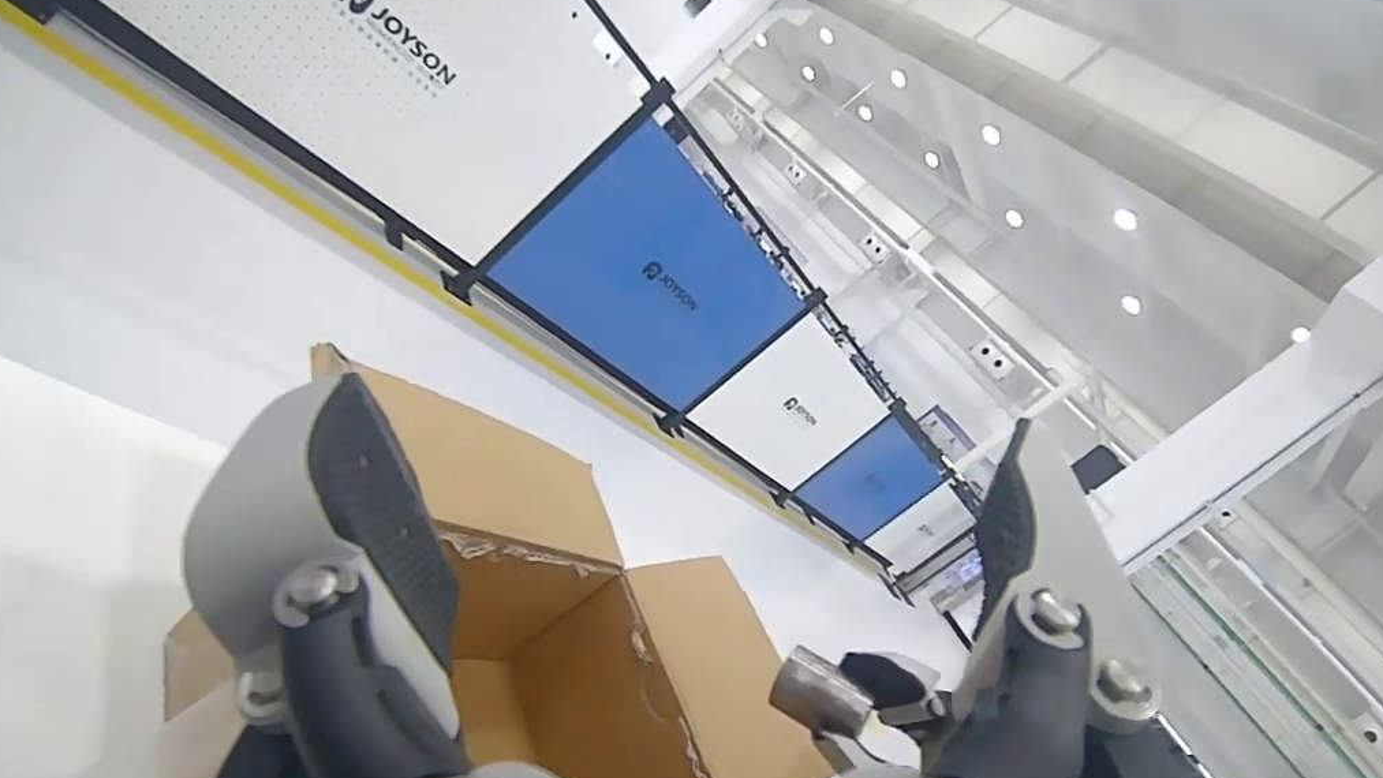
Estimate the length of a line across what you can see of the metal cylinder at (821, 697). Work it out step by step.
Real span ≈ 5.2 cm
Opposite edges: (780, 670), (864, 725)
Span in pixels = √((864 - 780)² + (725 - 670)²) = 100 px
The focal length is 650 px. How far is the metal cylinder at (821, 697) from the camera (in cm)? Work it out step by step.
Depth = focal length · real span / span in pixels = 650 · 5.2 / 100 = 33.8 cm
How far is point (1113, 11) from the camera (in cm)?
714.1
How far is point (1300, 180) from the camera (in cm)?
630.8
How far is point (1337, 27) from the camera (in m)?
5.640
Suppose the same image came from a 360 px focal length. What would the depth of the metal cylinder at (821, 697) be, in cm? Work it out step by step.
Depth = focal length · real span / span in pixels = 360 · 5.2 / 100 = 18.7 cm
